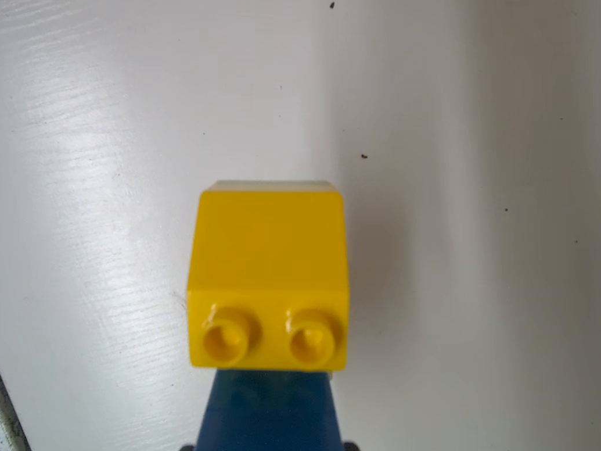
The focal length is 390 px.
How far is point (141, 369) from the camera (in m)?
0.227
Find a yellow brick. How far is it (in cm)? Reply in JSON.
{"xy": [268, 266], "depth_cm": 8.5}
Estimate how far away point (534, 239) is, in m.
0.222
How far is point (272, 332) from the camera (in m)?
0.082
